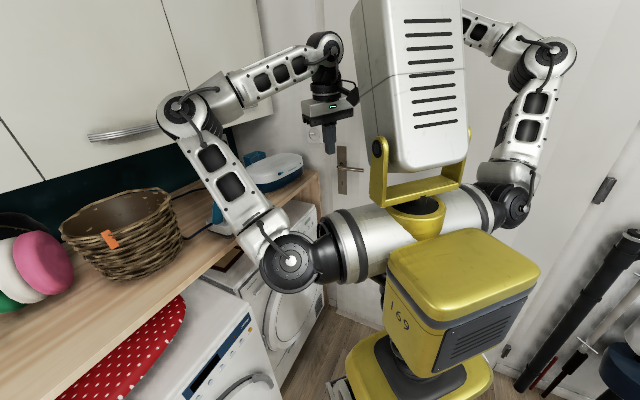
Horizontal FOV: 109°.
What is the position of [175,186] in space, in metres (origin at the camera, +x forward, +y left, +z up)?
(1.048, 0.664, 0.062)

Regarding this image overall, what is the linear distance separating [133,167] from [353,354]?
1.005 meters

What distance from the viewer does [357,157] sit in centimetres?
99.3

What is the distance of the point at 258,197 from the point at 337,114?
10.99 inches

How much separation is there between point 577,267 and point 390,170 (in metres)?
1.006

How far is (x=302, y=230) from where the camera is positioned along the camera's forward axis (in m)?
1.124

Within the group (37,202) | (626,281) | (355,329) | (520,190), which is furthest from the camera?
(355,329)

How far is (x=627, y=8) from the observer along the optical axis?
52.2 centimetres

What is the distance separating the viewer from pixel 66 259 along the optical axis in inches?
23.49

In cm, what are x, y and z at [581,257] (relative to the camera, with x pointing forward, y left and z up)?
(80.8, -92.7, -20.4)

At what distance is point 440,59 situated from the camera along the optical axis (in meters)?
0.295

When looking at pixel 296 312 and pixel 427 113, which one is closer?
pixel 427 113

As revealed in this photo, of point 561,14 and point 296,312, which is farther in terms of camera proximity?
point 296,312

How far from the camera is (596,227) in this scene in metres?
0.749

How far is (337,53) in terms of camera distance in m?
0.425

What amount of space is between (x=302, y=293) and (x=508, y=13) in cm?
128.0

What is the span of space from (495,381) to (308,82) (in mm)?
1742

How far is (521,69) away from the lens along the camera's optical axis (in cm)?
46.4

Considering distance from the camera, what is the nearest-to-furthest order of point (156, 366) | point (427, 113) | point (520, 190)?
point (427, 113) < point (520, 190) < point (156, 366)

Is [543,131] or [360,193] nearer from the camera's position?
[543,131]

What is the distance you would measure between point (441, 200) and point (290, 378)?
136.3cm

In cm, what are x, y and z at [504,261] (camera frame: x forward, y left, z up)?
(30.5, -24.7, -8.2)

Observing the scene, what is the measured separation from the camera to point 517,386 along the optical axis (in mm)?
1133
